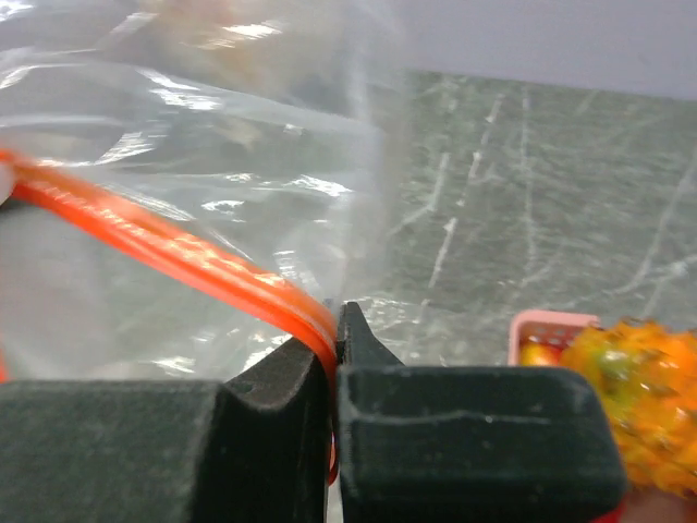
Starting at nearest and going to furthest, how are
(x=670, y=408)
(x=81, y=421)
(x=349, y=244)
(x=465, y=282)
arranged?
1. (x=81, y=421)
2. (x=670, y=408)
3. (x=465, y=282)
4. (x=349, y=244)

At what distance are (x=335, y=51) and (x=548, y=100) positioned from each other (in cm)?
30.7

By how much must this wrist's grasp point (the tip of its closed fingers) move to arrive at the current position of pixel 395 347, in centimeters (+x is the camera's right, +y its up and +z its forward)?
(4.3, -7.2, 28.2)

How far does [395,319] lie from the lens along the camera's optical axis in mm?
448

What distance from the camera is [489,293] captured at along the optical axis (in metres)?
0.447

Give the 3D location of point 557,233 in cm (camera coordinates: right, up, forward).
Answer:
(22.3, 2.8, 47.4)

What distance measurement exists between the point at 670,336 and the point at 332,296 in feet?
1.012

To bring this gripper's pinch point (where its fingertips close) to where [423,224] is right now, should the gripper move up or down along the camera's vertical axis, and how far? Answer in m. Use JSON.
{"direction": "up", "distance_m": 0.056}

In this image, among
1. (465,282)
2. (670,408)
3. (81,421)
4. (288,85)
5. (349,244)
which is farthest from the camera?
(288,85)

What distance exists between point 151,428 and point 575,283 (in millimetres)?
473

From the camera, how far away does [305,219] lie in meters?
0.518

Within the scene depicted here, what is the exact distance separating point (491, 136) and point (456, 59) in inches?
6.09

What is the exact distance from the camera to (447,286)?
18.10 inches

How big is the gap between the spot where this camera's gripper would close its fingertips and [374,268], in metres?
0.338

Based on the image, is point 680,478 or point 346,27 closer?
point 680,478

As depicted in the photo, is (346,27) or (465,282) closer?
(465,282)

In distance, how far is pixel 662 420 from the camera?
0.731ft

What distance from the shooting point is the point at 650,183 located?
49.1 centimetres

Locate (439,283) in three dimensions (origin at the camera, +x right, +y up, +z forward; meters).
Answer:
(0.089, -0.027, 0.463)

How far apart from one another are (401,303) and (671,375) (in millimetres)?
260

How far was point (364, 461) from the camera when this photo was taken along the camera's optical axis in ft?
0.098

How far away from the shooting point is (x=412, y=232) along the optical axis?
50.6 centimetres

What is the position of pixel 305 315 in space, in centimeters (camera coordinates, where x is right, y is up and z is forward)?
(-1.4, -1.6, 11.9)

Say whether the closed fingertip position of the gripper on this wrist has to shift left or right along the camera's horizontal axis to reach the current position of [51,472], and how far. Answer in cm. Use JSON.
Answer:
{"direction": "left", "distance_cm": 1.8}

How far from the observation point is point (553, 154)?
537mm

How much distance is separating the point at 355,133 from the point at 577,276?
33.5 cm
